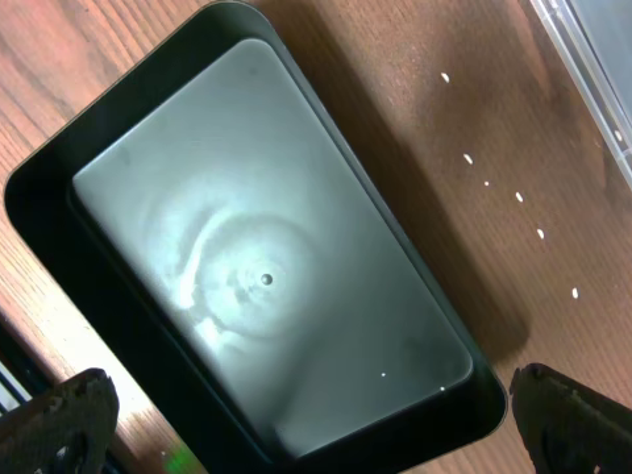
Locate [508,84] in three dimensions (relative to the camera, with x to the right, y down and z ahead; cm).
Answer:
(10.4, -8.2, 23.1)

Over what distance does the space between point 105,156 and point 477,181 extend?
0.227 meters

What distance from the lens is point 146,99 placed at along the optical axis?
9.50 inches

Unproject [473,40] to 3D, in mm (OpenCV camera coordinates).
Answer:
(84, -105, 228)

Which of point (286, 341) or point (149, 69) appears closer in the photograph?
point (149, 69)

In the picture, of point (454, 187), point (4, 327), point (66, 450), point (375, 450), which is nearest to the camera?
point (66, 450)

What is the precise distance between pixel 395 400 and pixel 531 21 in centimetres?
23.8

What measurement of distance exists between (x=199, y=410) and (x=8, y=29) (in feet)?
0.886

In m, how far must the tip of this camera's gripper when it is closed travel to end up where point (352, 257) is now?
0.171

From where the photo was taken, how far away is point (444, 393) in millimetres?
277

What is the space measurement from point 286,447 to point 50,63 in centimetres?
29.8

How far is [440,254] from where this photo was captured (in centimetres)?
25.9

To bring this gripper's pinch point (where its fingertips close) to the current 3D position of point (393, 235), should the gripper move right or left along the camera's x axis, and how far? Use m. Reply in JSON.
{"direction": "right", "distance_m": 0.048}

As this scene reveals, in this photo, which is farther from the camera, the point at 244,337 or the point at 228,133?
the point at 244,337

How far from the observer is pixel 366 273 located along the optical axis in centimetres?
26.5

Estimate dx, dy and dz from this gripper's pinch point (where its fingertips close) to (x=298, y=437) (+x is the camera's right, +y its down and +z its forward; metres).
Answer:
(-0.010, 0.109, 0.207)

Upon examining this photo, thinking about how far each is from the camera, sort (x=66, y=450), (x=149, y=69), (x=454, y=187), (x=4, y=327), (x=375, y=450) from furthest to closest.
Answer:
1. (x=4, y=327)
2. (x=375, y=450)
3. (x=454, y=187)
4. (x=149, y=69)
5. (x=66, y=450)

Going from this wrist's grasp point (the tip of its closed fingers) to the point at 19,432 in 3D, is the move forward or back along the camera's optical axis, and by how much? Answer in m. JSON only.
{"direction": "back", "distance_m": 0.026}

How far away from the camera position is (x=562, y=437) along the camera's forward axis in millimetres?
75

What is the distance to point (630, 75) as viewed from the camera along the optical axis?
8.64 inches

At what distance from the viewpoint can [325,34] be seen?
0.774 ft

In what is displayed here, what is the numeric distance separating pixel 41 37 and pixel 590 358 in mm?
391

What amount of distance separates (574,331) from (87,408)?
270mm

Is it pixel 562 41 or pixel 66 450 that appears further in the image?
pixel 562 41

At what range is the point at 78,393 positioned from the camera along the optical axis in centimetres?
8.4

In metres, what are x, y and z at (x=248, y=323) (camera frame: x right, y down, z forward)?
(-0.045, 0.057, 0.284)

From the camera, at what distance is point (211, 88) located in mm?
248
